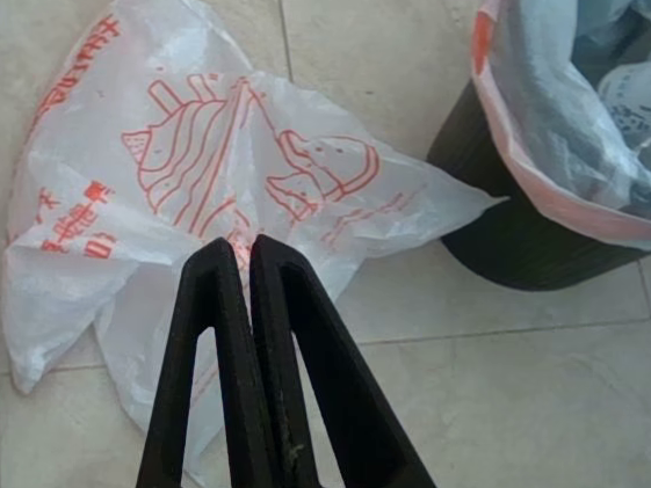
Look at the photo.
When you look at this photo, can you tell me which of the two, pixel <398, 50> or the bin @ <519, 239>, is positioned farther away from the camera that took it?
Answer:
Pixel <398, 50>
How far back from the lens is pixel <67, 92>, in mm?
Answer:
641 mm
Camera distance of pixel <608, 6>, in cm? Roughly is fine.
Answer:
62 cm
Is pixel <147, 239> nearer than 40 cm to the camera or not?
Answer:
No
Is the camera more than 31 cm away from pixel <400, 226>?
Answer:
Yes
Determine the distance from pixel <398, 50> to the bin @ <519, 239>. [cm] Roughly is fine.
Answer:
29 cm
